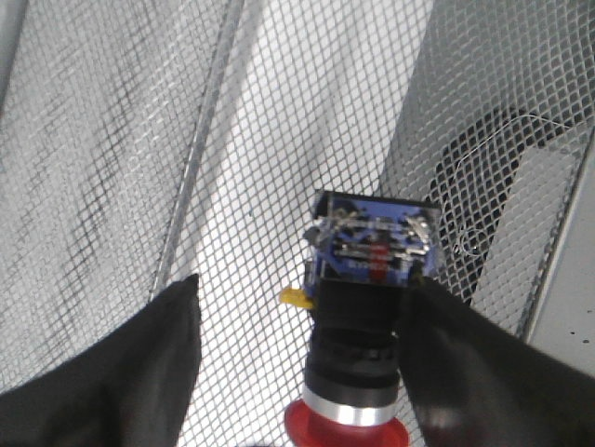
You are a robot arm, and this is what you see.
Input: Is the spot at 410,321 farther from the camera than the button at 296,298?
Output: no
Input: Estimate the true distance between the button at 296,298 and the spot at 85,207. Reply in plain English.
Output: From the button at 296,298 to the spot at 85,207 it is 14.6cm.
Input: farther from camera: the spot at 1,236 or the spot at 188,326? Reply in plain English.
Output: Of the spot at 1,236 and the spot at 188,326, the camera is farther from the spot at 1,236.
Input: Less than 44cm between the lens and the spot at 200,68?
Output: yes
Input: I'd like to know the distance between the spot at 1,236 and the spot at 410,321. Reply in plain English.
Output: From the spot at 1,236 to the spot at 410,321 it is 23.0cm.
Input: Next, the distance between the spot at 188,326 and the spot at 23,106. Reply in plain English.
Output: A string stretched from the spot at 188,326 to the spot at 23,106 would measure 19.5cm.
Input: Camera distance of the spot at 23,106? Reply in plain English.
Output: The spot at 23,106 is at a depth of 23.7cm.
